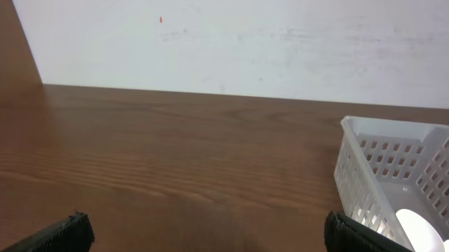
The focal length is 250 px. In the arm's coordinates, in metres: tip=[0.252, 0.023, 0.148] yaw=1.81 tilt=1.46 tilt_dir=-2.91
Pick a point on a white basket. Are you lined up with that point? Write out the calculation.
White basket: pixel (391, 170)
Spot straight below the gripper: below the image
Gap right in the image ~ 0.259 m
Gap up in the image ~ 0.201 m
Image right, in the arm's axes = (cos(yaw), sin(yaw)) = (cos(1.81), sin(1.81)) = (-0.237, 0.972)
Image up, in the arm's axes = (-sin(yaw), cos(yaw)) = (-0.972, -0.237)
Move = gap right * image right + gap up * image up = 0.259 * (-0.237, 0.972) + 0.201 * (-0.972, -0.237) = (-0.257, 0.204) m
Target = tip + move = (0.252, 0.023) + (-0.257, 0.204) = (-0.005, 0.227) m
Length of the move = sqrt((-0.257)**2 + 0.204**2) = 0.328 m
Lined up (within 0.02 m)? 0.328 >= 0.02, so no
